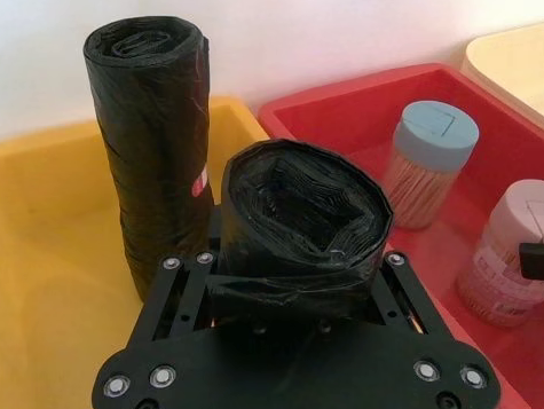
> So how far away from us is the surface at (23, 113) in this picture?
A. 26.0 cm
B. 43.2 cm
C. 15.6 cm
A
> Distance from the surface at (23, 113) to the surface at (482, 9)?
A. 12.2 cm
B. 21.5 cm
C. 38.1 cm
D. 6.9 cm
C
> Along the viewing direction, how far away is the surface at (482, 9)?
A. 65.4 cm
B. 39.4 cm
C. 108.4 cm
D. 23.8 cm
B
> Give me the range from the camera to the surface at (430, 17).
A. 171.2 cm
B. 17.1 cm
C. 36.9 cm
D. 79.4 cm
C
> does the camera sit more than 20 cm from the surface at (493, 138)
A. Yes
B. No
A
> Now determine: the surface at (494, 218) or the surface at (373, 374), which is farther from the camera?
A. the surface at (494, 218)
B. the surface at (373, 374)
A
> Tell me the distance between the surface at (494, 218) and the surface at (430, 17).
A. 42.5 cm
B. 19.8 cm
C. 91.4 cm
B
